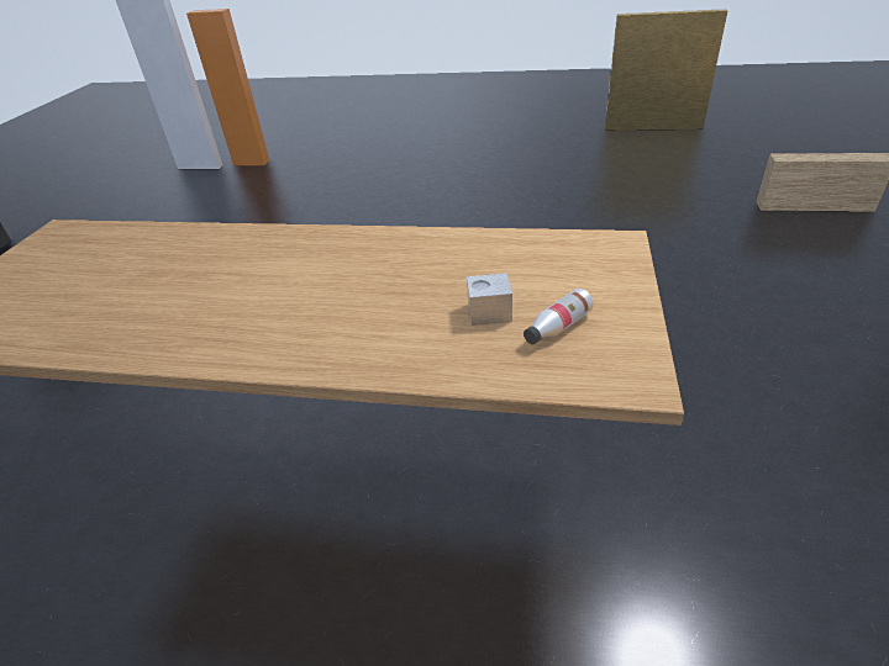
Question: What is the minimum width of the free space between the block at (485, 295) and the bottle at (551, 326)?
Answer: approximately 5 cm

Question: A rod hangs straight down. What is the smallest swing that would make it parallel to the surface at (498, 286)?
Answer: approximately 90 deg

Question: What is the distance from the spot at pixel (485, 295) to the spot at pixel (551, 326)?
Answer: approximately 13 cm

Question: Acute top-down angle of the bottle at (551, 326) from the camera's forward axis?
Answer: approximately 51 deg

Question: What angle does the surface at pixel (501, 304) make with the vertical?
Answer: approximately 0 deg

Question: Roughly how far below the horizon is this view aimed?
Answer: approximately 38 deg

